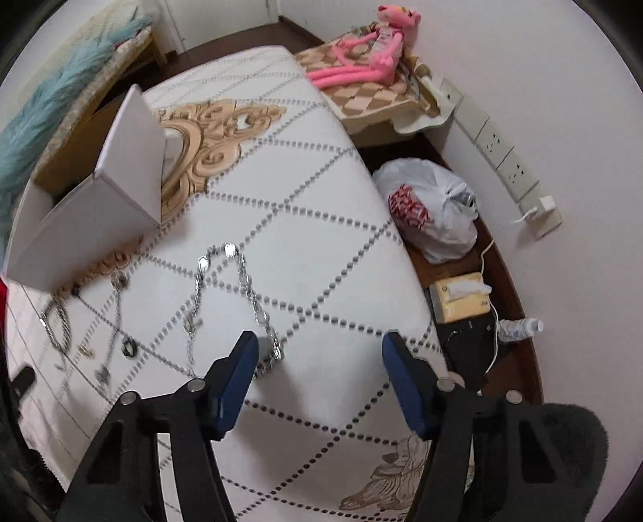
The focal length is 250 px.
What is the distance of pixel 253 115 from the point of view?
0.609 feet

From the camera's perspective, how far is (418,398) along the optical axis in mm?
71

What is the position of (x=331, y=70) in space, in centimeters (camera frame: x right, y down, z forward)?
(3.5, -57.9, 53.0)

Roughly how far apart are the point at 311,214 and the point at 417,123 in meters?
0.560

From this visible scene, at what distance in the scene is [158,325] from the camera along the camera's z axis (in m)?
0.133

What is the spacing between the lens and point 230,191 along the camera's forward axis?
0.159m

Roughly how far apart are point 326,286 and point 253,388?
0.228 ft

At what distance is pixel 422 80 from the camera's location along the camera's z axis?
1.549 ft

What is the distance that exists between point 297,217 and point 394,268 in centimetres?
6.6

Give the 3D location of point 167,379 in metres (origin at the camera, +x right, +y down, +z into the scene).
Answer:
(-0.094, 0.066, 0.122)

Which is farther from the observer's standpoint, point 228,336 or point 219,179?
point 219,179

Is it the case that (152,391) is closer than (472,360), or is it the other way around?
(152,391)

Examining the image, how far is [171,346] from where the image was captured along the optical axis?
128mm

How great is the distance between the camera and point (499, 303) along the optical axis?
0.522 metres

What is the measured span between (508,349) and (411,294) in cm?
59.5

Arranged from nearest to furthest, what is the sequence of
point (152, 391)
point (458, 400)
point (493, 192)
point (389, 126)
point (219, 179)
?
point (458, 400), point (152, 391), point (219, 179), point (493, 192), point (389, 126)

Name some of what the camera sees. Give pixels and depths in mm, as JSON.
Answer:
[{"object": "white plastic bag", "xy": [434, 209], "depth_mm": 449}]

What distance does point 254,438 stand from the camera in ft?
0.366
